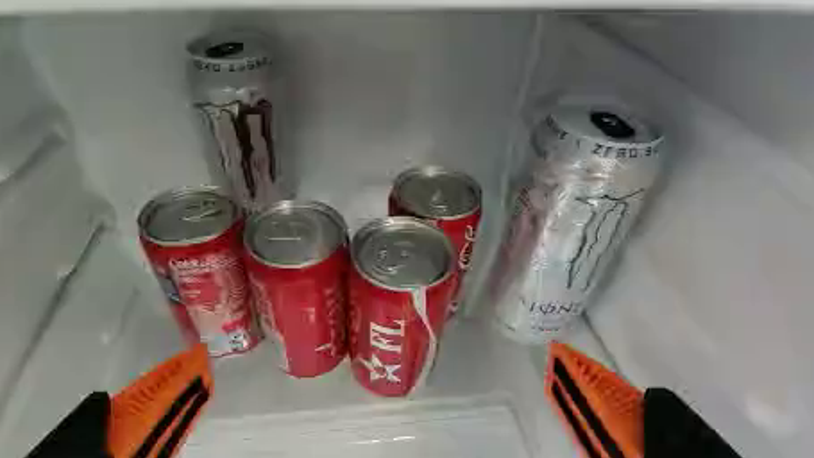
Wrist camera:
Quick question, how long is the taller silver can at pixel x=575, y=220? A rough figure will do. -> 6 inches
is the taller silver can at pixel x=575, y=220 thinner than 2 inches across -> No
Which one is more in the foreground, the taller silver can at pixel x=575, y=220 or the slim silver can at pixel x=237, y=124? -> The taller silver can
